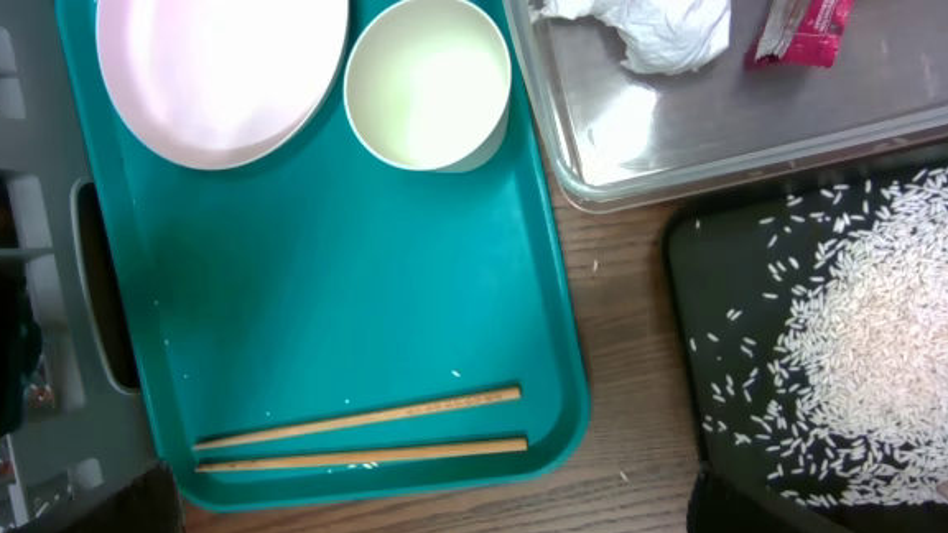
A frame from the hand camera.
Is the direct distance between the red wrapper @ <800, 40> and the gripper's fingertips over 30 cm? Answer yes or no. no
Direction check: does moving the red wrapper @ <800, 40> to the pink plate @ <218, 68> mean going left or right in the image? left
With the white cup @ <430, 71> as the reference, is the pink plate @ <218, 68> to its left or right in the image? left
The pink plate @ <218, 68> is fixed in place. Closer to the camera or farther from it: which way does the white cup @ <430, 71> have to go to reach it? farther
With the pink plate @ <218, 68> as the reference, is the tissue @ <672, 30> to its left or right in the image? right
